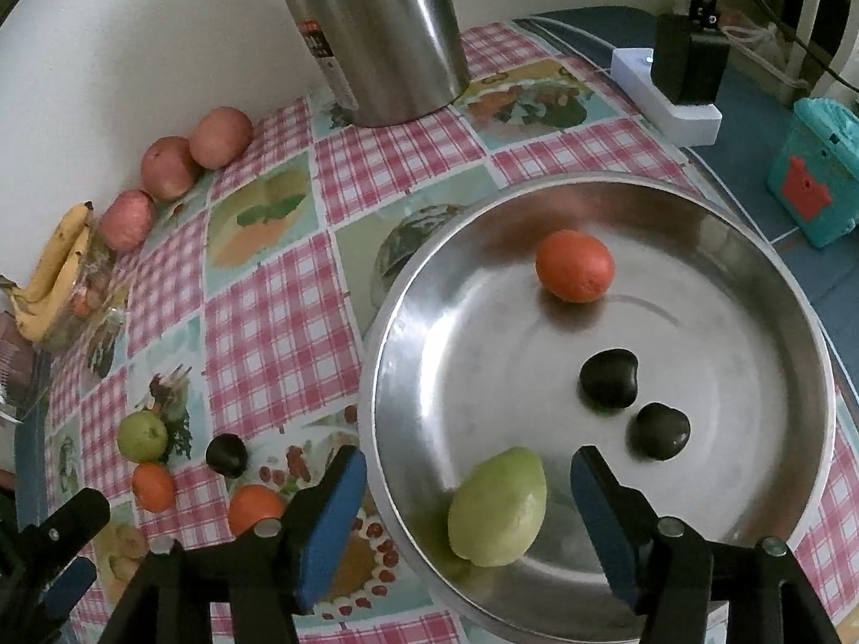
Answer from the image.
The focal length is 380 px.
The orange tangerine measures 4.0 cm across.
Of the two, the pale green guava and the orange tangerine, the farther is the orange tangerine.
